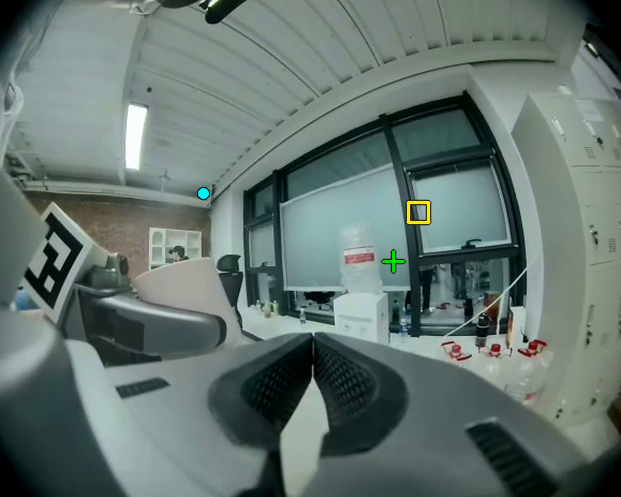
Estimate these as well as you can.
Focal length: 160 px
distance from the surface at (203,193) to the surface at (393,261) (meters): 3.9
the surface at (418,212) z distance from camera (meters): 1.2
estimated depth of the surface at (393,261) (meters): 1.4
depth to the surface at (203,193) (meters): 3.2
